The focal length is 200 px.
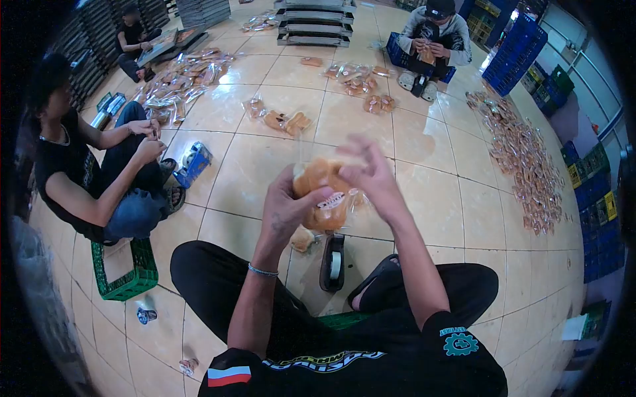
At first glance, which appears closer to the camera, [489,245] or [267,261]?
[267,261]

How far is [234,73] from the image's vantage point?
110.8 cm

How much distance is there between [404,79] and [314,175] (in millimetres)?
1317

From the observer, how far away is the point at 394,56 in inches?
50.87

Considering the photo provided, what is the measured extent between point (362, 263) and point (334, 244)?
5.95 inches

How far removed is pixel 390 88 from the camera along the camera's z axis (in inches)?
46.17

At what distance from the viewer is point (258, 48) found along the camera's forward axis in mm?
1282

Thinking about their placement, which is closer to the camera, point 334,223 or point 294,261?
point 334,223

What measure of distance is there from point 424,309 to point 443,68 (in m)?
1.480

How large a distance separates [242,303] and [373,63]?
1.615 meters

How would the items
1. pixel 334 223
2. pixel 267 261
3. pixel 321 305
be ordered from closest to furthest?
1. pixel 267 261
2. pixel 334 223
3. pixel 321 305

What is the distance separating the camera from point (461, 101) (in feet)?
4.112

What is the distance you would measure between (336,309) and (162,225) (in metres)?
0.825

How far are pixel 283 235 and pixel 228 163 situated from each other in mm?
688

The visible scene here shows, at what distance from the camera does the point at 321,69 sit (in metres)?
1.151

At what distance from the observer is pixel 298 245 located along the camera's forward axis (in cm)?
72.3

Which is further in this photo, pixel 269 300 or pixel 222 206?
pixel 222 206

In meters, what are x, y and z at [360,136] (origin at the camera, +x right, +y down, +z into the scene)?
(0.063, -0.102, 0.338)

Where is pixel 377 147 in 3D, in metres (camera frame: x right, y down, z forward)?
(0.088, -0.079, 0.322)

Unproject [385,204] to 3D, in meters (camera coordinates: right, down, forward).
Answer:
(0.092, 0.014, 0.297)

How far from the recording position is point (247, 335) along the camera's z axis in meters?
0.261

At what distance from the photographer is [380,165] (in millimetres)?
311

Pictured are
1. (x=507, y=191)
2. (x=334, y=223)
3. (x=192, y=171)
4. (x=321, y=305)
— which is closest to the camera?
(x=334, y=223)
